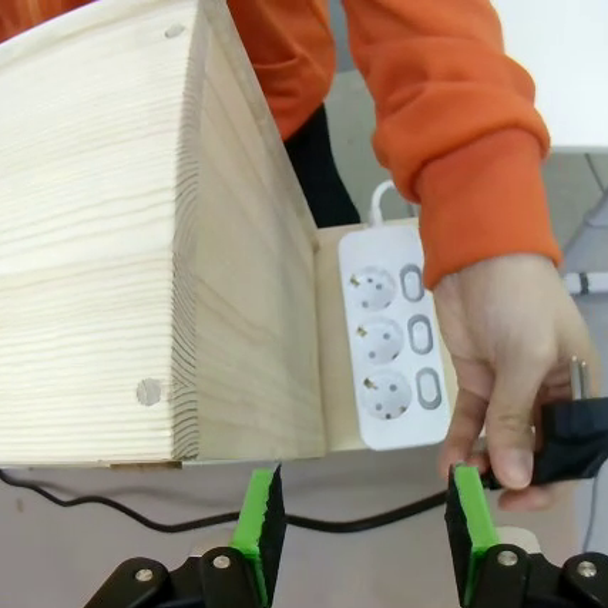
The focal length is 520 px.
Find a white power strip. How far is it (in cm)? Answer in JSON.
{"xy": [392, 328], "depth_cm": 39.6}
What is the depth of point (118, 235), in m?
0.151
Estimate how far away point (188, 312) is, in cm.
15.4
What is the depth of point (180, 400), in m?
0.143
